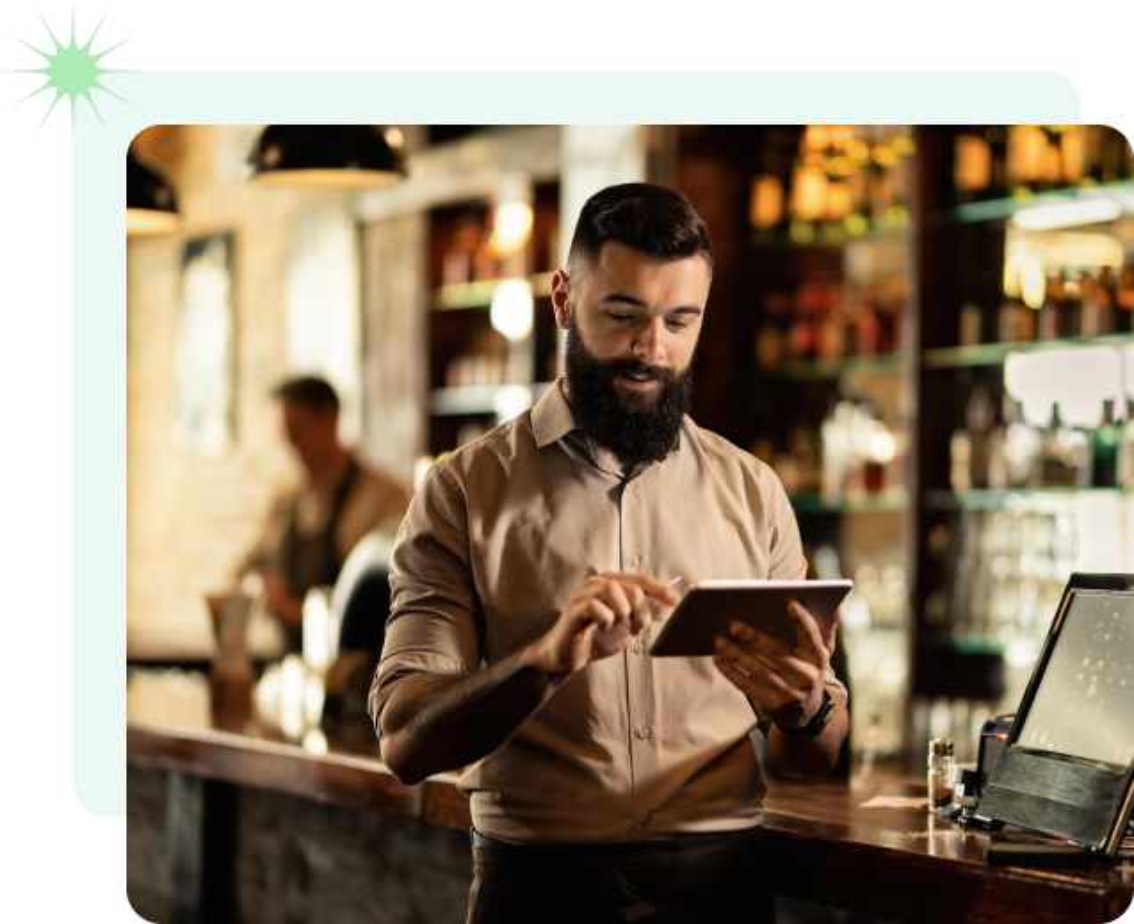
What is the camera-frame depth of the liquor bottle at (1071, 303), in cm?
462.1
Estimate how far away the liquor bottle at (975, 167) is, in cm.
482.4
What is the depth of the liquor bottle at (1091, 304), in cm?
455.1
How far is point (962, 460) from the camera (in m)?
4.895
